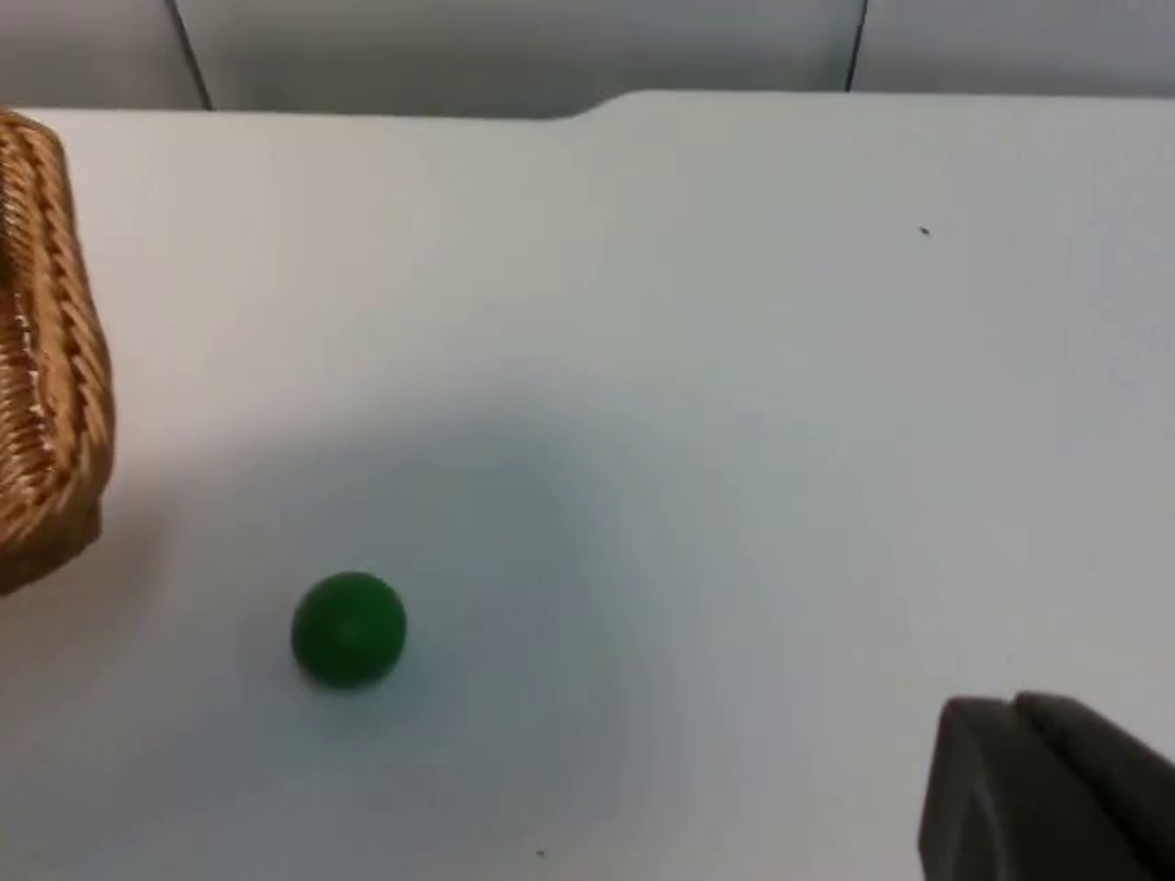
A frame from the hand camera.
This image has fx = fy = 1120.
Out of the green ball at (349, 632) and the basket at (55, 362), the one further from the camera is the green ball.
The green ball at (349, 632) is approximately 4 cm in width.
